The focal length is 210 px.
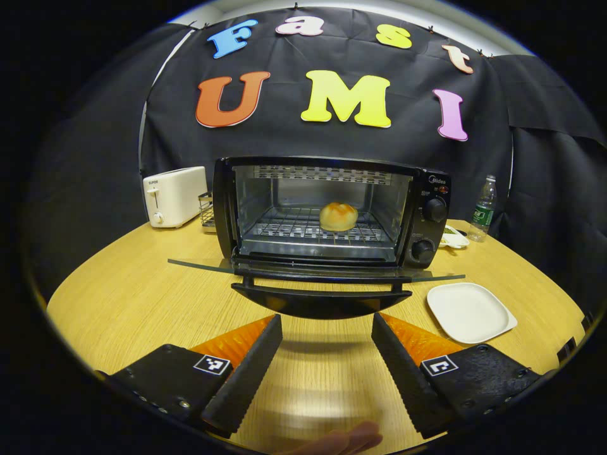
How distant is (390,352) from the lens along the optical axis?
0.293 ft

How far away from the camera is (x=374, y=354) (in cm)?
15.6

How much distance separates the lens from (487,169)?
59.0 cm

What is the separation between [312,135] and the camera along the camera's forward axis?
25.59 inches

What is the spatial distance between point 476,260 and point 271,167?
447 millimetres

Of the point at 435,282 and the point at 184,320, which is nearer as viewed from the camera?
the point at 184,320

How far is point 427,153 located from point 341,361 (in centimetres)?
80.5

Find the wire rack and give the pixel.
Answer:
(302, 229)

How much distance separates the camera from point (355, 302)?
0.408ft

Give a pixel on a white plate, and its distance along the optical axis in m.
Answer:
[470, 311], 0.182 m

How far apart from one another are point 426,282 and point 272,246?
0.835 feet

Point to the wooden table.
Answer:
(119, 303)

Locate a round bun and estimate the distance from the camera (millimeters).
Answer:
(338, 217), 334 millimeters

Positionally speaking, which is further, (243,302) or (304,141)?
(304,141)

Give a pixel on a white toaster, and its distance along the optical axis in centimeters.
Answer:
(175,196), 43.1 centimeters

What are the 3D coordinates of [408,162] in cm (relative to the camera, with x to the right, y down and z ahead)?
(38.4, -28.6, 64.9)

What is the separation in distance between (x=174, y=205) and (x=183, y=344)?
39.6 centimetres

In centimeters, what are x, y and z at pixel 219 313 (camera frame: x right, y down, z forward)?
(-10.9, 11.9, 21.5)

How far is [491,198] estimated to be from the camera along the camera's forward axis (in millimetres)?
347

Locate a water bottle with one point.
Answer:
[484, 200]

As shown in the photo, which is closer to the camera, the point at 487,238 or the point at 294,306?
the point at 294,306

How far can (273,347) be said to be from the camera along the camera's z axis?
0.115m

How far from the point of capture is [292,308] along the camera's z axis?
129 millimetres
